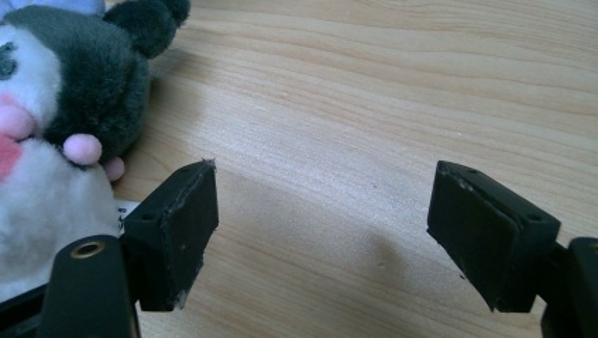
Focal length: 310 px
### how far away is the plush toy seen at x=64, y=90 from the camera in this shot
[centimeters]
9.0

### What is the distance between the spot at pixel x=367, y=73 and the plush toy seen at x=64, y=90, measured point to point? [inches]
4.9

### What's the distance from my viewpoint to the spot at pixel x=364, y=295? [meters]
0.110

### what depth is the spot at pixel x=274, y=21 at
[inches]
6.5

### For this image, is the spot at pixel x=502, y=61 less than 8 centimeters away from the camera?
no

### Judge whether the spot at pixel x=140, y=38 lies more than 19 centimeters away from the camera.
no

